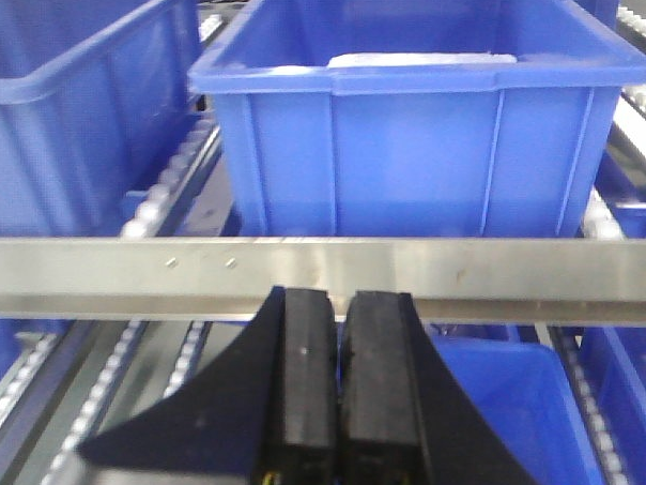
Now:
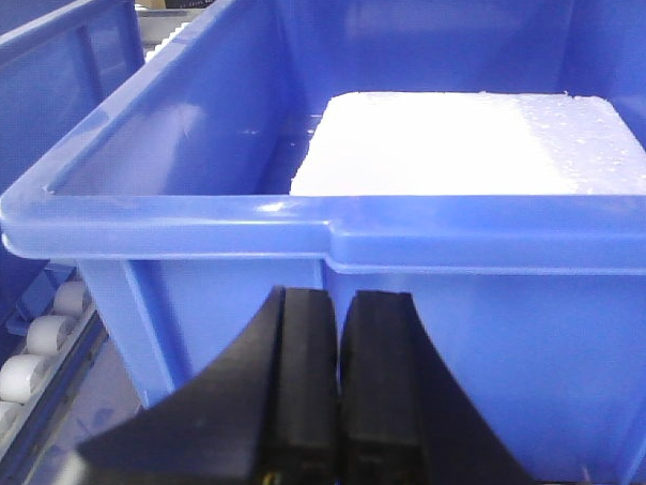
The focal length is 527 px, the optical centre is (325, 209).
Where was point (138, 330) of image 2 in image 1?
[242, 143]
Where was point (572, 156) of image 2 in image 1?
hidden
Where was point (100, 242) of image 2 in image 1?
[238, 86]
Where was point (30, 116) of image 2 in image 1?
[148, 62]
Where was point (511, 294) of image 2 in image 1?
[411, 115]
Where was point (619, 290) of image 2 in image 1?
[456, 112]
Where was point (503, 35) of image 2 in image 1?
[453, 19]
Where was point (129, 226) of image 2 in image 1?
[251, 78]
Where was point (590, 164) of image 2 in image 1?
hidden
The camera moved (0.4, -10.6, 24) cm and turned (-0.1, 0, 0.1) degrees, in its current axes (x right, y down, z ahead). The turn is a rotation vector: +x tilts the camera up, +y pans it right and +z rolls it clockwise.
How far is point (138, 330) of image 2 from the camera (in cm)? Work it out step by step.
Same point in image 1: (242, 143)
Lens distortion: small
With the camera's turn undone = (242, 143) rotated by (0.1, 0, -0.1) degrees = (242, 142)
Disparity in y = 142 − 330 = -188 px
Pixels from centre = 142 − 209 = -67 px
Depth = (focal length × move down − pixels from centre × move ahead) / disparity = (527 × (-10.6) − (-67) × 24) / (-188) = (-5586.2 − (-1608)) / (-188) = -3978.2 / (-188) = 21.2 cm
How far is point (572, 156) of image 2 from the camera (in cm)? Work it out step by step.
Same point in image 1: hidden, so can't triangulate
Depth by eye ≈ 37.6 cm
